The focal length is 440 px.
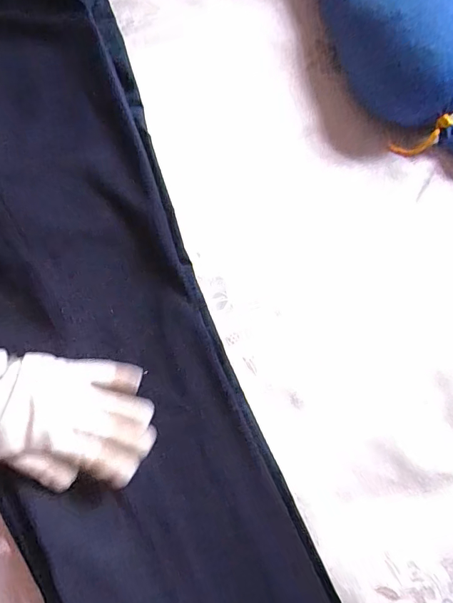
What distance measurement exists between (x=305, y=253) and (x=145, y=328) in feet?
0.589

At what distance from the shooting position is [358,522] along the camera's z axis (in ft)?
1.316

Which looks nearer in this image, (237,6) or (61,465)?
(61,465)

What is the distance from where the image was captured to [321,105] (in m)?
0.490

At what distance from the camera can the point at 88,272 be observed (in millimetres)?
416

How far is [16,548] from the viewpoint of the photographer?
0.361 meters

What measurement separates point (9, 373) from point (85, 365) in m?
0.064

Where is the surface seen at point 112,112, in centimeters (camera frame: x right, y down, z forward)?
(-12.3, -20.0, 45.3)

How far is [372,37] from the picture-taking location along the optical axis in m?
0.453

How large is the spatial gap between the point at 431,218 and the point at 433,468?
0.241 meters

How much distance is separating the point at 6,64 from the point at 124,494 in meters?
0.463

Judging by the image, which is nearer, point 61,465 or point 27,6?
point 61,465

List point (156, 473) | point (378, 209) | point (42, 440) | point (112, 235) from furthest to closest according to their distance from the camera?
point (378, 209) > point (112, 235) > point (156, 473) > point (42, 440)

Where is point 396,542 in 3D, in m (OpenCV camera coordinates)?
(0.144, 0.210, 0.400)

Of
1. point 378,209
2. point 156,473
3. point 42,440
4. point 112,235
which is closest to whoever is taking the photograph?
point 42,440

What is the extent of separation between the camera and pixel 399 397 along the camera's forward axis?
1.411 ft

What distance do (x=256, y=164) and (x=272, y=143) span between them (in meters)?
0.027

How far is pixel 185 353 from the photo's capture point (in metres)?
0.419

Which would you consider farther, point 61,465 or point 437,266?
point 437,266

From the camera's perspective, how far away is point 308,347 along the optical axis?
0.440 metres

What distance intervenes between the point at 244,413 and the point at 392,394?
141 millimetres

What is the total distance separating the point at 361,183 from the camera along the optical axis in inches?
18.83

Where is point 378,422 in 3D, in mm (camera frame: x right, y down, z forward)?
(135, 111, 422)
